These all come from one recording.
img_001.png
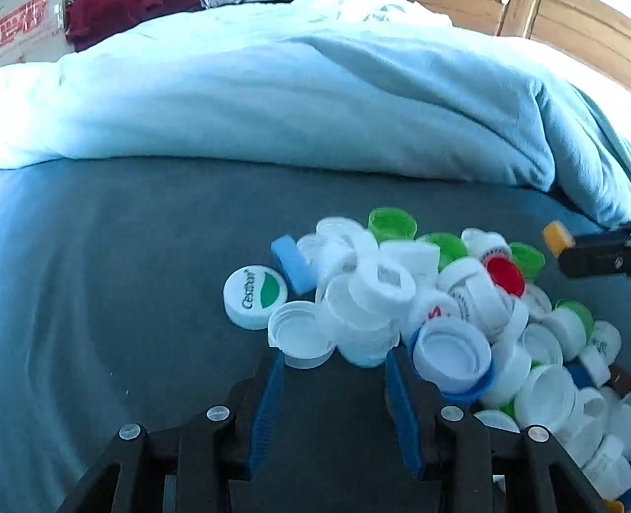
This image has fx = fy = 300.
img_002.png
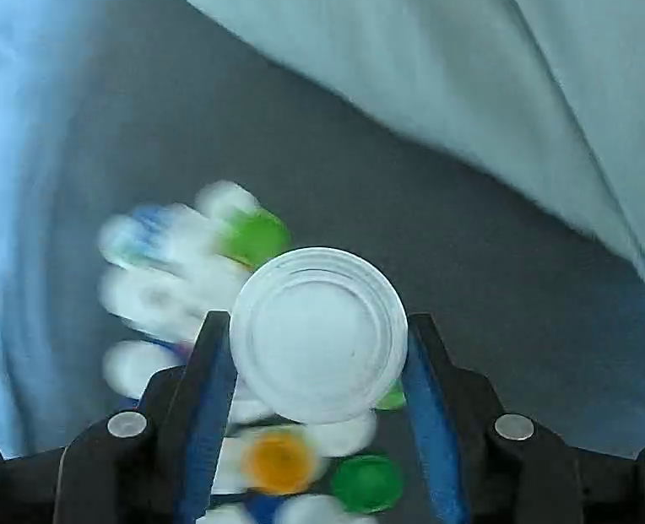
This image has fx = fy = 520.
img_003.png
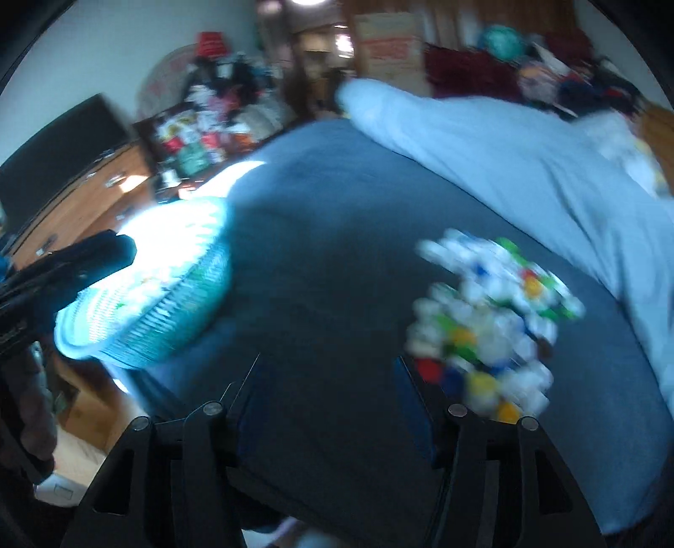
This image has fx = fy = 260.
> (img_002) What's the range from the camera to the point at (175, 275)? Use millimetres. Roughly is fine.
283 mm
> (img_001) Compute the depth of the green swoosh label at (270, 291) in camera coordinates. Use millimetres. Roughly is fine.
143 mm
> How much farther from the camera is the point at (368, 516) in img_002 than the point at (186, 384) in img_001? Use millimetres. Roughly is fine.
130 mm
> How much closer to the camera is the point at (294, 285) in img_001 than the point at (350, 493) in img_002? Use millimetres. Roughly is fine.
101 mm
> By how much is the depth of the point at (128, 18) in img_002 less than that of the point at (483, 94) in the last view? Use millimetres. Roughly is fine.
661 mm
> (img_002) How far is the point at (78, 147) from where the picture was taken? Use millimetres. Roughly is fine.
364 mm
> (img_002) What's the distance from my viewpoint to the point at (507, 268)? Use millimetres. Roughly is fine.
254 mm
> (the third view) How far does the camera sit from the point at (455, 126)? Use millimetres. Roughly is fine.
693 mm
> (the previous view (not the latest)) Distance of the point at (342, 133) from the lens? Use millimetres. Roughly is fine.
300 mm
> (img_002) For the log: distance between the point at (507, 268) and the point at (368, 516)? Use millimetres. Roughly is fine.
143 mm
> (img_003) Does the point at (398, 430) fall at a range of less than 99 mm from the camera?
no
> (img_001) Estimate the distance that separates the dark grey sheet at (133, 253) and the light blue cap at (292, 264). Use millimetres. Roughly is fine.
103 mm
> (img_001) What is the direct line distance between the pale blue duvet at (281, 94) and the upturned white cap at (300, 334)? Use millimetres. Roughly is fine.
217 mm
